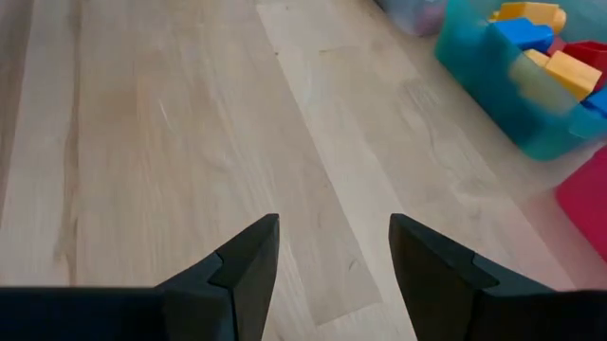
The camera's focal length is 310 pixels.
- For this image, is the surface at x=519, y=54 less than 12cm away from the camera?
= No.
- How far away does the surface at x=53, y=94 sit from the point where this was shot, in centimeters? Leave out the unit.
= 27.4
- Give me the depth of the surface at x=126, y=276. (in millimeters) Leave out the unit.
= 201
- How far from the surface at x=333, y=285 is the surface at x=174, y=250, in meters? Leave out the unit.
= 0.111
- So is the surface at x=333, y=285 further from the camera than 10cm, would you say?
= Yes.
